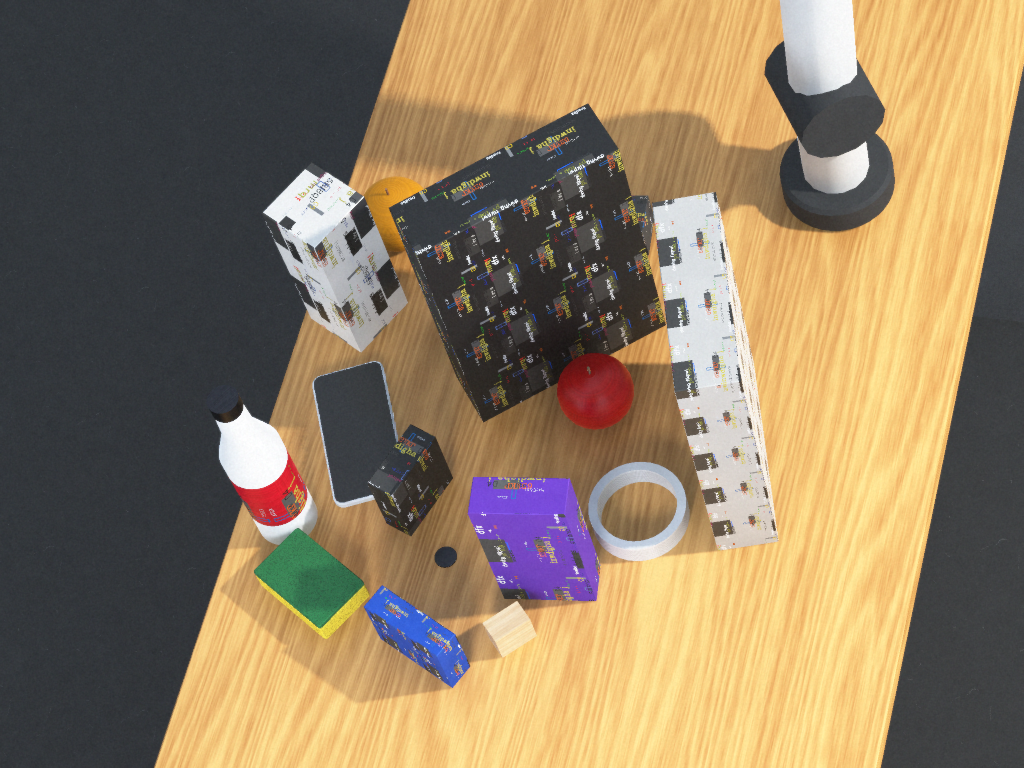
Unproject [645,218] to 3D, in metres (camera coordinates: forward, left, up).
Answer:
(2.749, -0.132, 0.164)

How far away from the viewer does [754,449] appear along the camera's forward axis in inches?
95.84

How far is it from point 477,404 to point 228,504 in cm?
108.1

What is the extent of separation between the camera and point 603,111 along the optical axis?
2.88 m

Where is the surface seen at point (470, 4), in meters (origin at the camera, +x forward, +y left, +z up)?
(2.981, 0.045, 0.408)

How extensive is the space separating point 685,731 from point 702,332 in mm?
384

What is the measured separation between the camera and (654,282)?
266.2 cm

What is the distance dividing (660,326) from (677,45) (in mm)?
347

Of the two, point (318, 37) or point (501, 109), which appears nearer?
point (501, 109)

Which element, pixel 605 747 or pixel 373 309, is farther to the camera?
pixel 373 309

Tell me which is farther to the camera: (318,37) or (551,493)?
(318,37)

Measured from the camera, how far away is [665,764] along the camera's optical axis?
8.178 ft

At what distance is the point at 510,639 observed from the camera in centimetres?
256.0

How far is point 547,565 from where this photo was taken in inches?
99.78

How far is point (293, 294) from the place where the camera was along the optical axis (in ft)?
12.63

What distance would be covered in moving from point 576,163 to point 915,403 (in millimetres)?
421

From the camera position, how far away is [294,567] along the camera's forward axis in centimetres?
263.3
